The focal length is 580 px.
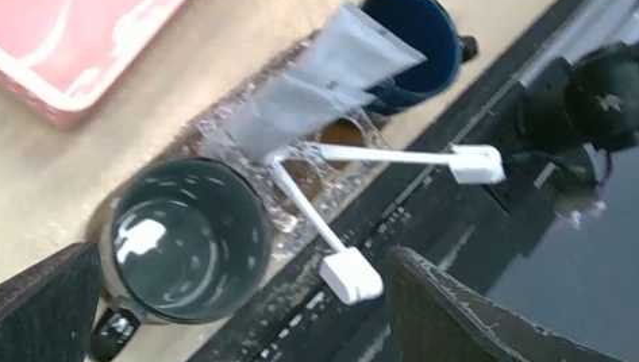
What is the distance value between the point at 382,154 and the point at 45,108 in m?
0.226

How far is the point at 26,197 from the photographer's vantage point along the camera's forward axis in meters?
0.377

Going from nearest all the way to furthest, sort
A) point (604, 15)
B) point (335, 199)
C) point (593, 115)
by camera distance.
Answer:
point (335, 199) < point (593, 115) < point (604, 15)

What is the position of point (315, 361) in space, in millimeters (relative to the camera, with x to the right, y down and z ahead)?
(-5, 137, 451)

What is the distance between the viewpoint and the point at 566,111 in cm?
54.3

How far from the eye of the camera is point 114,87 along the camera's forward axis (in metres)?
0.422

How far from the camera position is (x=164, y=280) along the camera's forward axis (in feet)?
1.236

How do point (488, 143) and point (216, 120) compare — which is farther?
point (488, 143)

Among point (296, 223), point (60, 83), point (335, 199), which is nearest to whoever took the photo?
point (296, 223)

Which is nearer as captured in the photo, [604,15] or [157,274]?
[157,274]

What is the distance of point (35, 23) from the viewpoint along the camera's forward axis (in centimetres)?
40.2

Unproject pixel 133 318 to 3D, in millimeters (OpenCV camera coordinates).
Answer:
(-96, 70, 294)

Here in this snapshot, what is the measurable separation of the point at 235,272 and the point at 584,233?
1.358ft

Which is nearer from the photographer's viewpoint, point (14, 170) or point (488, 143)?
point (14, 170)

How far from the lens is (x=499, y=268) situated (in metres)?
0.552

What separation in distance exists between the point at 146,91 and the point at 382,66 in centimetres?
20.5

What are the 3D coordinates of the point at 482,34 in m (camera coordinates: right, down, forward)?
(0.170, -0.154, 0.622)

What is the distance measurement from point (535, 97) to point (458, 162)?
27.8 centimetres

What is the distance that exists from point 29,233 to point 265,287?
0.582 feet

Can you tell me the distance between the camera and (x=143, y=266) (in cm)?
37.3

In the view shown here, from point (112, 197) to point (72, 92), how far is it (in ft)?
0.269

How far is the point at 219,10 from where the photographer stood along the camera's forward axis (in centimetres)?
47.8

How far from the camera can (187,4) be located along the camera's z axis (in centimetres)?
46.5
